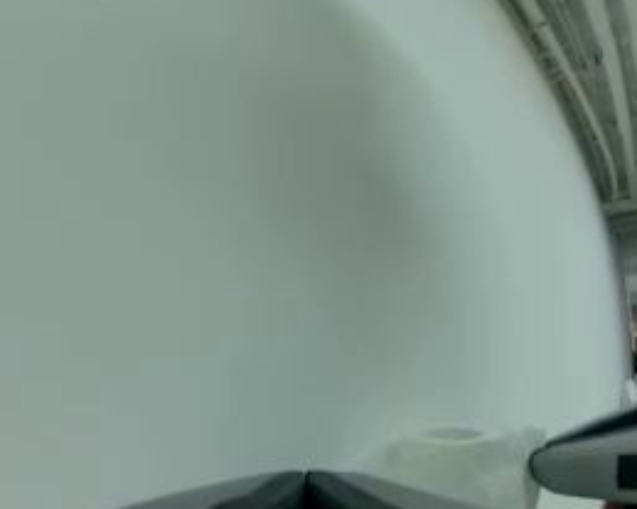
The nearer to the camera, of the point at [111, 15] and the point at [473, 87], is the point at [111, 15].
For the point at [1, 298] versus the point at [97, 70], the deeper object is the point at [97, 70].
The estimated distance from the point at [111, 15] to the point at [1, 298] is 137 millimetres.
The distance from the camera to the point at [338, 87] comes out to 259 millimetres.
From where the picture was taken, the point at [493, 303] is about 377 millimetres away.
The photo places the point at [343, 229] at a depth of 225 millimetres.
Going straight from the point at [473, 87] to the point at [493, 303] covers 341 millimetres.
